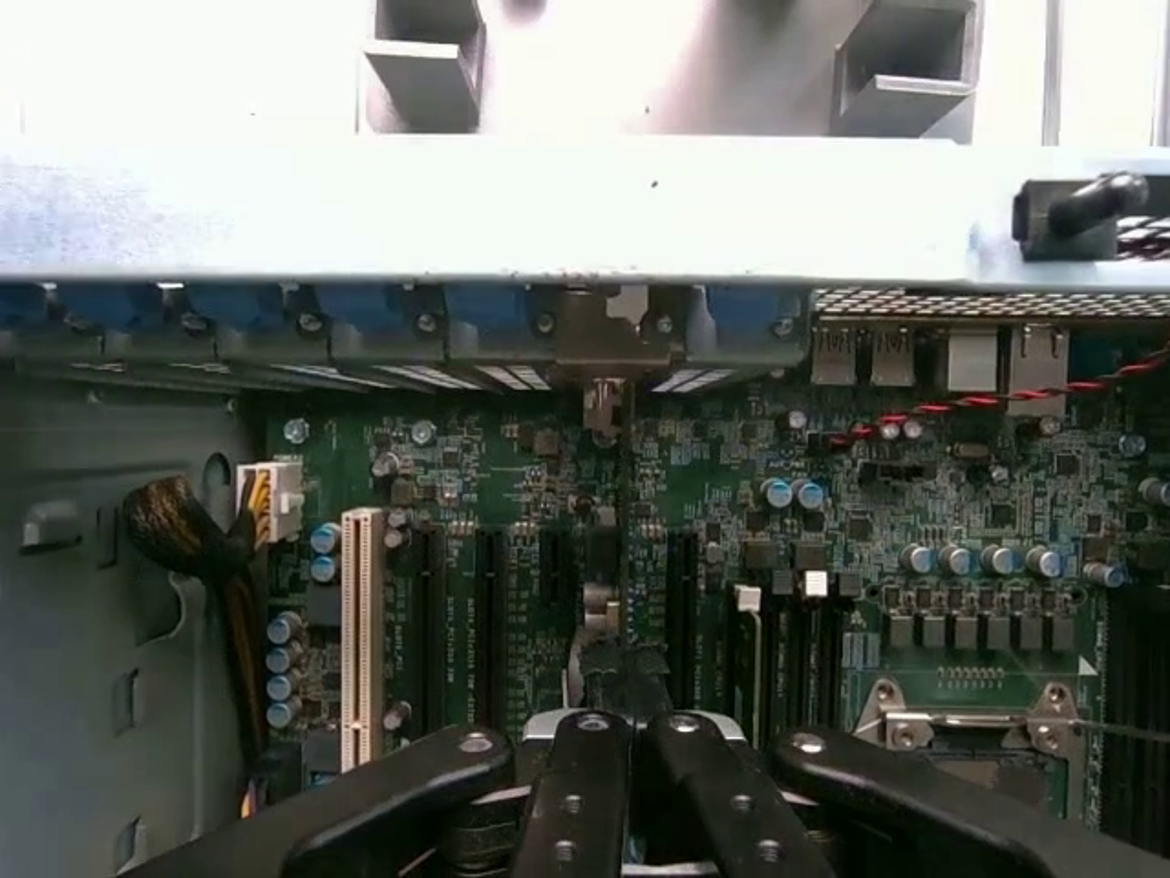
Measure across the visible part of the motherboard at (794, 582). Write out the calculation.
Real size: about 27.4 cm
Endpoints: (268, 552), (1106, 600)
Size in pixels = sqrt((1106 - 268)^2 + (600 - 552)^2) = 839 px
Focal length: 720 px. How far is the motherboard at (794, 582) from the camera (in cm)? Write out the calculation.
Distance = focal length * real size / size in pixels = 720 * 27.4 / 839 = 23.5 cm
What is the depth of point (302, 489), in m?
0.233
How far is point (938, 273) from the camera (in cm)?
8.2
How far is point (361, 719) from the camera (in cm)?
22.3
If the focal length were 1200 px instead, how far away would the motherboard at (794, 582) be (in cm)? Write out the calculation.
Distance = focal length * real size / size in pixels = 1200 * 27.4 / 839 = 39.2 cm
